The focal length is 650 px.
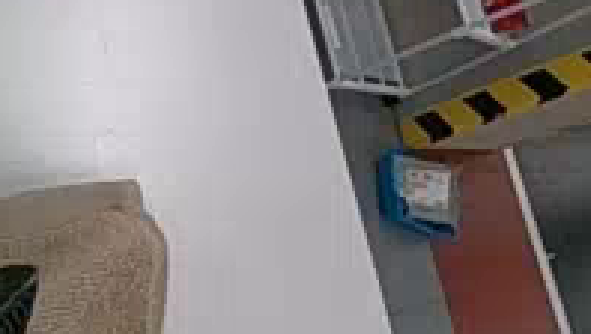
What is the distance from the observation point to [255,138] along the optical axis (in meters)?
0.373

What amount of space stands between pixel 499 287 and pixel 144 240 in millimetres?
2295

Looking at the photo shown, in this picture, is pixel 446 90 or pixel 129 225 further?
pixel 446 90

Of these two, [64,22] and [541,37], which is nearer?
[64,22]

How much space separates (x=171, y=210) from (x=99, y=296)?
70 mm

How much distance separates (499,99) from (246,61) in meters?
1.697

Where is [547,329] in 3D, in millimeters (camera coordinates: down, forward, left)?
(628, 2584, -981)

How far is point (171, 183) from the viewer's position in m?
0.318

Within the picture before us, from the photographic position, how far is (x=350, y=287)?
15.74 inches

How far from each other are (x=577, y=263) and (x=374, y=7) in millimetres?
1714

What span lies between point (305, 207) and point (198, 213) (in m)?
0.084

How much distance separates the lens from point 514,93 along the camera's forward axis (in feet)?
6.280

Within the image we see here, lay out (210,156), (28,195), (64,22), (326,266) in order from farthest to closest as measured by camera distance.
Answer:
(326,266) → (210,156) → (64,22) → (28,195)

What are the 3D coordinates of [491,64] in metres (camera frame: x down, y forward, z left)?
(-0.312, 1.929, -0.590)

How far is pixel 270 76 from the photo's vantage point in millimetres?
398

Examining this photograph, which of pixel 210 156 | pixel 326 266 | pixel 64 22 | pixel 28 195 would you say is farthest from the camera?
pixel 326 266

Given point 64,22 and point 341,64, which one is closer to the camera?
point 64,22

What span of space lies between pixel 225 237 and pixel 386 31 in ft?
6.223

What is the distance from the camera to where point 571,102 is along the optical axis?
1.980 metres

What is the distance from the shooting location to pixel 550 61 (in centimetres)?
182.4

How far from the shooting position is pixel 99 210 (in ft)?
0.875

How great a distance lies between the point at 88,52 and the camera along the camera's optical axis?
0.301m

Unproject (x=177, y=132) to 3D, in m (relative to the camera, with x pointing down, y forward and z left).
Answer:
(-0.018, 0.330, 0.060)
